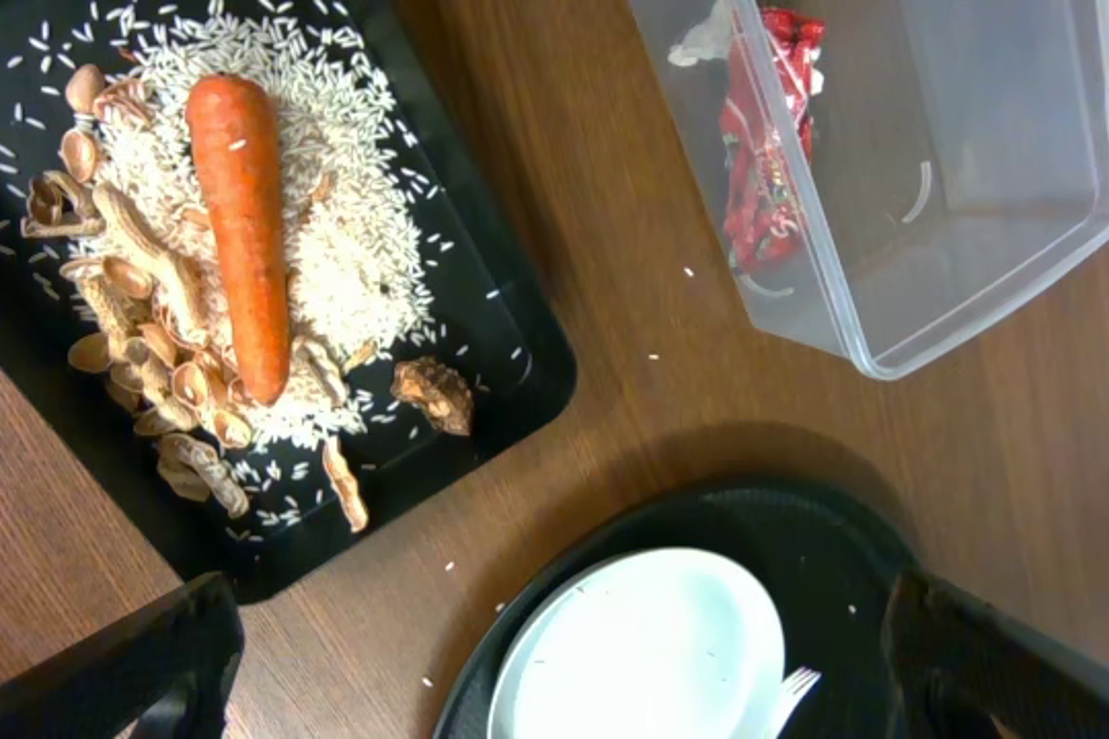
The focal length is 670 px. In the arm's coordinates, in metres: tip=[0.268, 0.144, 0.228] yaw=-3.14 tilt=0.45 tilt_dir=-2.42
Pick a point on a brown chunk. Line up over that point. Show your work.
Brown chunk: pixel (432, 389)
Going straight down, the gripper lands at: (394, 363)
Gap right in the picture ~ 0.015 m
Gap up in the picture ~ -0.011 m
Picture right, in the arm's axes = (cos(yaw), sin(yaw)) = (cos(-3.14), sin(-3.14)) = (-1.000, -0.002)
Picture up, in the arm's axes = (-sin(yaw), cos(yaw)) = (0.002, -1.000)
Move = gap right * picture right + gap up * picture up = 0.015 * (-1.000, -0.002) + (-0.011) * (0.002, -1.000) = (-0.015, 0.011) m
New position = tip + move = (0.268, 0.144) + (-0.015, 0.011) = (0.253, 0.155) m
Distance to move = sqrt((-0.015)**2 + 0.011**2) = 0.019 m
Lined up before moving (within 0.02 m)? 0.019 < 0.02, so yes
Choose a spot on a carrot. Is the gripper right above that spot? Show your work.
Carrot: pixel (231, 109)
Going straight down, the gripper lands at: (394, 363)
Gap right in the picture ~ -0.060 m
Gap up in the picture ~ 0.103 m
Picture right, in the arm's axes = (cos(yaw), sin(yaw)) = (cos(-3.14), sin(-3.14)) = (-1.000, -0.002)
Picture up, in the arm's axes = (-sin(yaw), cos(yaw)) = (0.002, -1.000)
Move = gap right * picture right + gap up * picture up = -0.060 * (-1.000, -0.002) + 0.103 * (0.002, -1.000) = (0.060, -0.103) m
New position = tip + move = (0.268, 0.144) + (0.060, -0.103) = (0.328, 0.041) m
Distance to move = sqrt(0.060**2 + (-0.103)**2) = 0.119 m
Lined up (within 0.02 m)? 0.119 >= 0.02, so no
